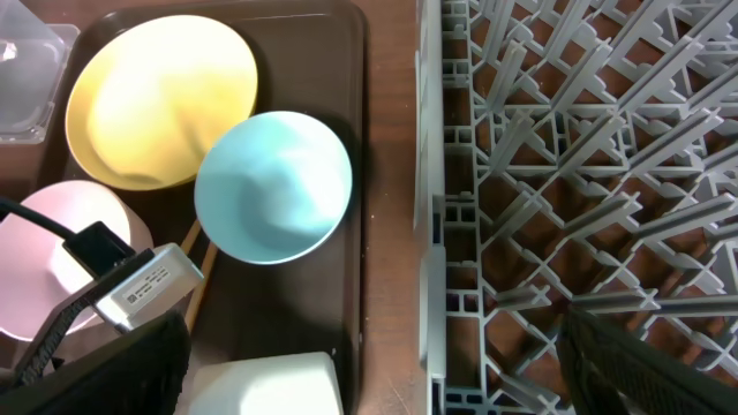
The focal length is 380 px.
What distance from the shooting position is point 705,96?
0.283 metres

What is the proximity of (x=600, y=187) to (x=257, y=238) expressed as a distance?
26.7cm

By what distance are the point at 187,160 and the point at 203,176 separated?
0.234 feet

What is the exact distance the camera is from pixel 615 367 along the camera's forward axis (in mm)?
76

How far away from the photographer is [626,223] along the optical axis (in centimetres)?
28.0

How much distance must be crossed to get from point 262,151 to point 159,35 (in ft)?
0.606

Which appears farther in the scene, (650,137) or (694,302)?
(650,137)

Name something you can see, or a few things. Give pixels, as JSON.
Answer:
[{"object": "chopsticks", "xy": [206, 270]}]

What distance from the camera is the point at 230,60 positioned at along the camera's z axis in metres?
0.361

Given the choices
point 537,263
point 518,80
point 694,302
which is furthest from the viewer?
point 518,80

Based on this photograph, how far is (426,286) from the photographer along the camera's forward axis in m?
0.200

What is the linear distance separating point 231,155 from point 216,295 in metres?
0.114

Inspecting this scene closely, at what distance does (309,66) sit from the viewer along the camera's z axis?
35.9cm

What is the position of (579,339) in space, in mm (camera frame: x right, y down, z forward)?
(50, 32, 88)

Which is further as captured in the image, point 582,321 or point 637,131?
point 637,131

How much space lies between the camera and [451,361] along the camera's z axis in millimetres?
267

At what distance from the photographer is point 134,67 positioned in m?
0.372

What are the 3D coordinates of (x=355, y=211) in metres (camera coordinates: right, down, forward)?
(-0.008, 0.005, 0.310)
